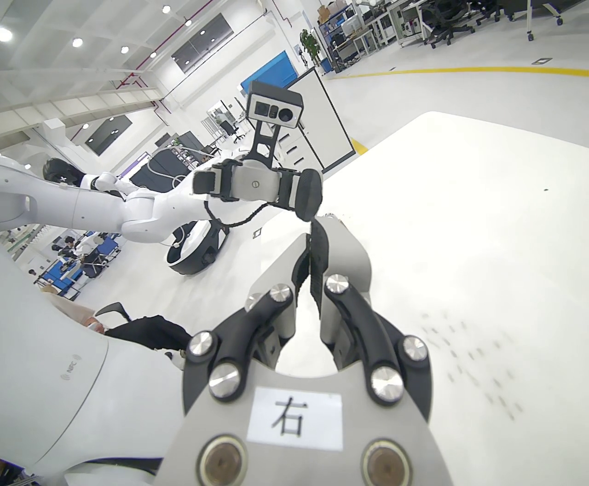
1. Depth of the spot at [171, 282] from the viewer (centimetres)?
about 271.8 centimetres
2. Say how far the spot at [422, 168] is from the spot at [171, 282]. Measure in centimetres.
about 305.6 centimetres
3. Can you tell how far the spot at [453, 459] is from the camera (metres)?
about 0.171 metres
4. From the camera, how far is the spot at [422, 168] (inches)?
about 17.9 inches
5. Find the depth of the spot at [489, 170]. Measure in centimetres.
about 35.3 centimetres
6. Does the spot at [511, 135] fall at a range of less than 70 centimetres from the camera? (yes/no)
yes
